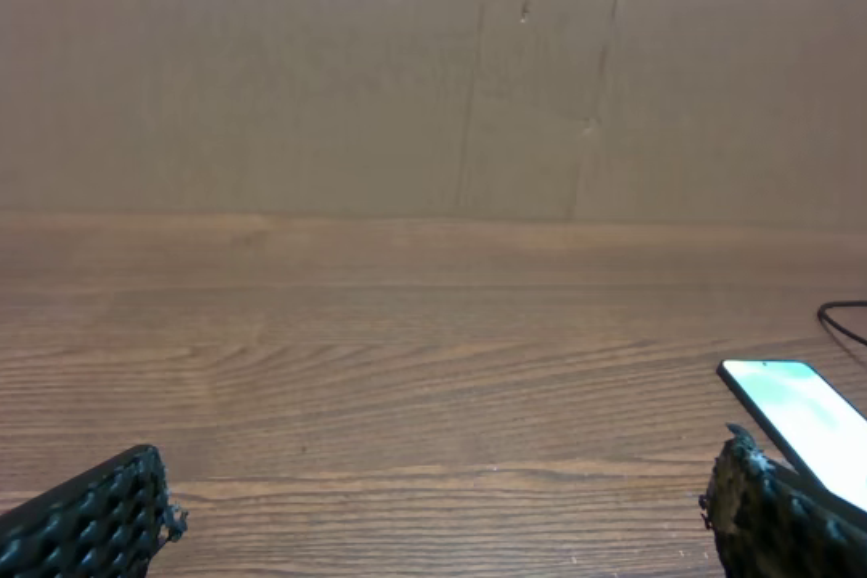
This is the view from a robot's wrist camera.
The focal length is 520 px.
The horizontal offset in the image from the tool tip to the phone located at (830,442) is two hundred sixty-nine millimetres to the right.
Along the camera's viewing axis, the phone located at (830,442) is three hundred forty millimetres out.
